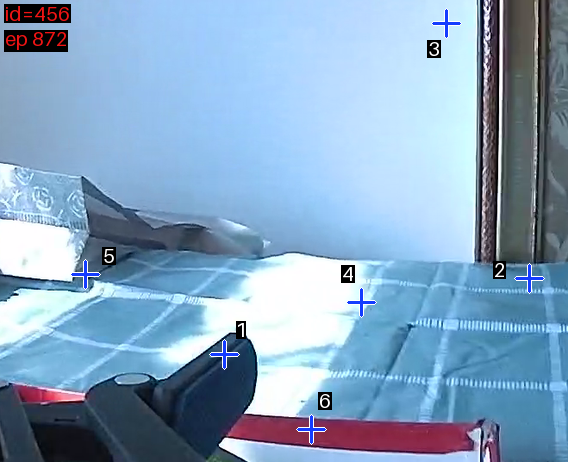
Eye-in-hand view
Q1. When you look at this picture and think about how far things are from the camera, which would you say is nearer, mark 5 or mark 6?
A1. Mark 6

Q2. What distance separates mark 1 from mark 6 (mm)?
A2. 253 millimeters

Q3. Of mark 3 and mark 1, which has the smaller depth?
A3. Mark 1

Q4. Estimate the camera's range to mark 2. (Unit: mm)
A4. 656 millimeters

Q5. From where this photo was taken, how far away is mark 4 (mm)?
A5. 628 millimeters

